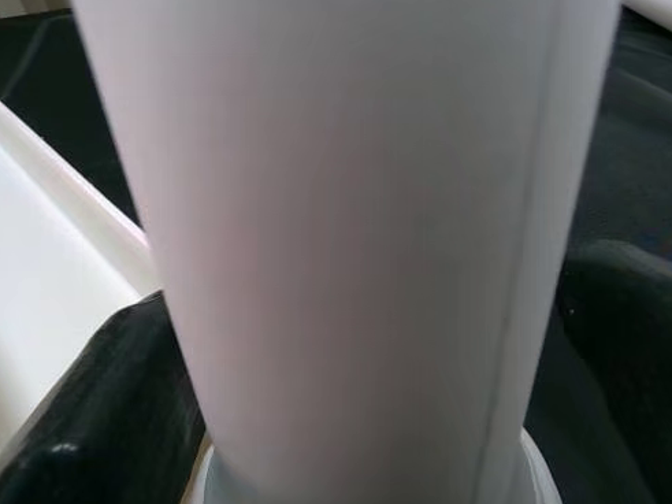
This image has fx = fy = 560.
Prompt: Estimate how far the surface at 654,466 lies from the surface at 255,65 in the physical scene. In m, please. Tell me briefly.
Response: Around 0.065 m, point to point.

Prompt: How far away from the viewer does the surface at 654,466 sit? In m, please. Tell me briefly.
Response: The camera is 0.066 m from the surface at 654,466.

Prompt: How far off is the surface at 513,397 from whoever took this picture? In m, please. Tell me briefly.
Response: Its depth is about 0.065 m.

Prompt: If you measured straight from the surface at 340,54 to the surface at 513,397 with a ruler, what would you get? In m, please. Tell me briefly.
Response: About 0.044 m.

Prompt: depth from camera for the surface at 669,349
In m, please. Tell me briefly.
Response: About 0.068 m from the camera.

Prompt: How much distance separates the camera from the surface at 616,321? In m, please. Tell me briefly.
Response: 0.076 m from the camera.

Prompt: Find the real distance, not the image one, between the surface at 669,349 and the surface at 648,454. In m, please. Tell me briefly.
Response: Approximately 0.013 m.

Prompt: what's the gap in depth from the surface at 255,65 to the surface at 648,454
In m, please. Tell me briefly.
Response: It's 0.023 m farther away.

